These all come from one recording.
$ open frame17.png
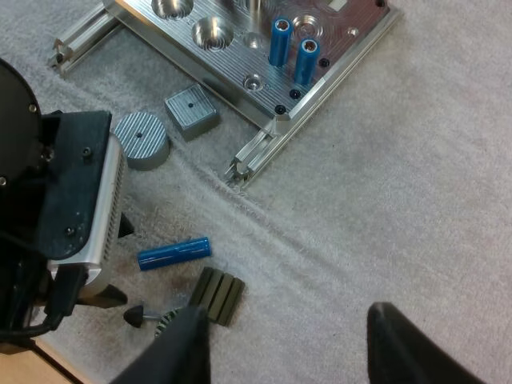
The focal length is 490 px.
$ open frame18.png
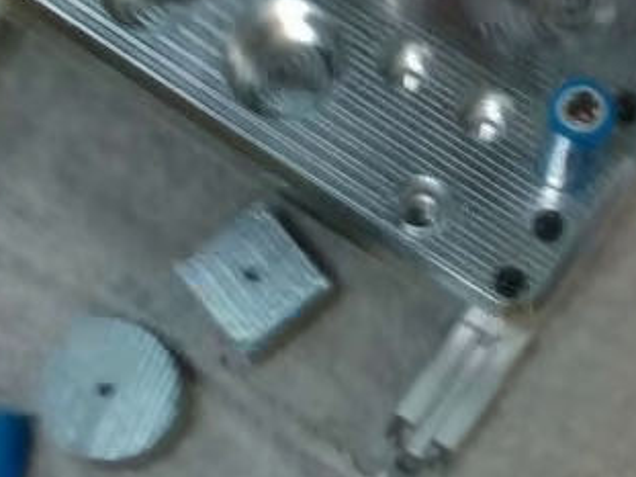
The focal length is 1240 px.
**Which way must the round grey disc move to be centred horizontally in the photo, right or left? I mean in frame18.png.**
right

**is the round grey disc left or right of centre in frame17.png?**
left

